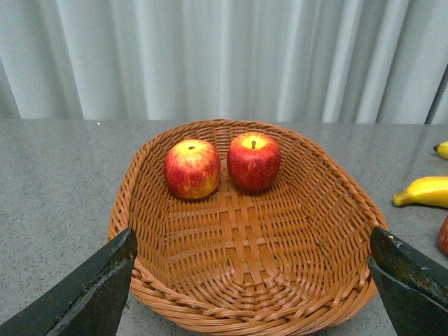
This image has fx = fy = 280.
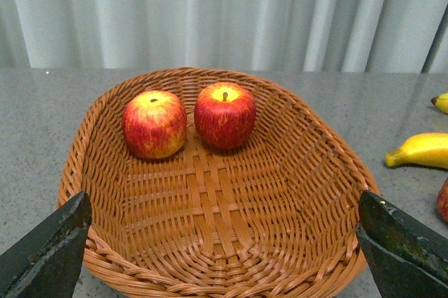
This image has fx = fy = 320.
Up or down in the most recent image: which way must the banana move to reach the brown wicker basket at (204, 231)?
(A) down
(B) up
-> (A)
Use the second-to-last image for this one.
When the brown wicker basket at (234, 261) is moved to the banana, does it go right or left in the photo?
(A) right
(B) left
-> (A)
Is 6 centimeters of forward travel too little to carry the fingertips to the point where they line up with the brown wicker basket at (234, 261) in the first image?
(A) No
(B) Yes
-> (B)
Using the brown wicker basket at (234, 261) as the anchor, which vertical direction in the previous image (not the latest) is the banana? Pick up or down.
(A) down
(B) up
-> (B)
